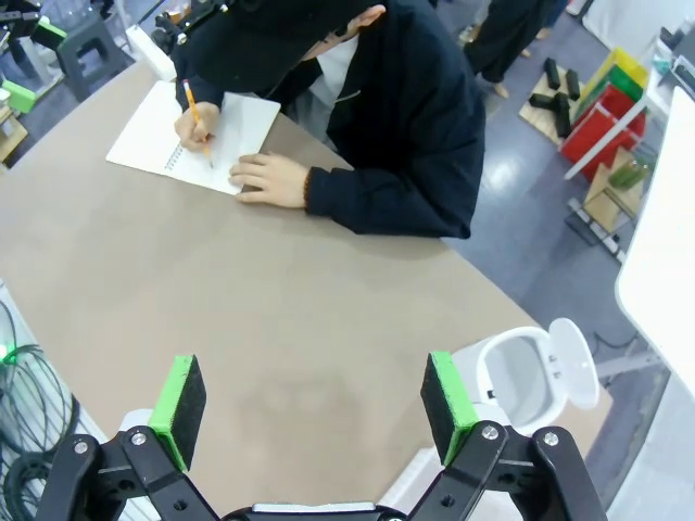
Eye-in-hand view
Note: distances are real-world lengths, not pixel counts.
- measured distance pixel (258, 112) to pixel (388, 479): 66 cm
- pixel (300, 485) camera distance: 50 cm
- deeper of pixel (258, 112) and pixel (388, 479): pixel (258, 112)
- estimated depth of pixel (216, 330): 56 cm
